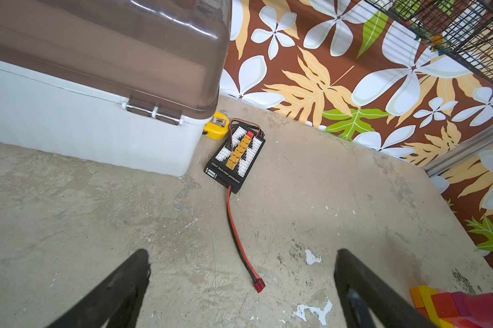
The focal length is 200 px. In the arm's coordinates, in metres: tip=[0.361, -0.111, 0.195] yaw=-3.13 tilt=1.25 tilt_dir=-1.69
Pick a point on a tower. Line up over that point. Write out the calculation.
Tower: pixel (463, 306)
Where the gripper would land: (177, 313)
Offset right in the picture ≈ 0.398 m
Offset up in the picture ≈ 0.011 m
Picture right, in the arm's axes = (cos(yaw), sin(yaw)) = (cos(-3.13), sin(-3.13)) = (-1.000, -0.012)
Picture up, in the arm's axes = (-sin(yaw), cos(yaw)) = (0.012, -1.000)
Move = offset right · picture right + offset up · picture up = 0.398 · (-1.000, -0.012) + 0.011 · (0.012, -1.000) = (-0.398, -0.016) m
Goal = tip + move = (0.361, -0.111) + (-0.398, -0.016) = (-0.037, -0.127) m
Length of the move = √((-0.398)² + (-0.016)²) = 0.398 m
Lined up before the move (within 0.02 m)? 0.398 ≥ 0.02, so no
